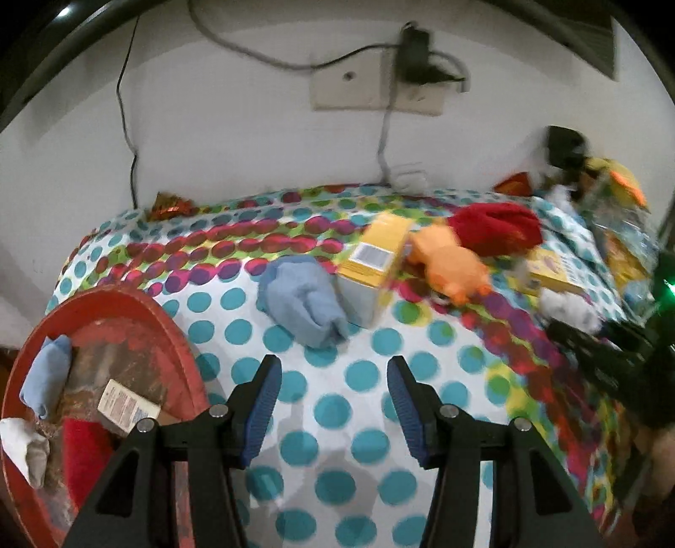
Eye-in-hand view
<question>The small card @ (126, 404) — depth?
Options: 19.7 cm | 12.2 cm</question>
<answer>12.2 cm</answer>
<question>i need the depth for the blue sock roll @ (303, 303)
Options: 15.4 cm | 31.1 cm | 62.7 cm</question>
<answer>15.4 cm</answer>
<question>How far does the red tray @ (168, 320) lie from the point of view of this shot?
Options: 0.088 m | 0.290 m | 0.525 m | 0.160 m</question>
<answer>0.160 m</answer>
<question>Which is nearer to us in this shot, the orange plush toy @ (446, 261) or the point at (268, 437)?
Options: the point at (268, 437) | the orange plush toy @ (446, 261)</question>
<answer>the point at (268, 437)</answer>
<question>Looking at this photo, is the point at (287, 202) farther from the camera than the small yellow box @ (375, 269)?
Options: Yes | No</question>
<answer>Yes</answer>
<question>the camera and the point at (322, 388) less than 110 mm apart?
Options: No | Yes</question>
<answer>No</answer>
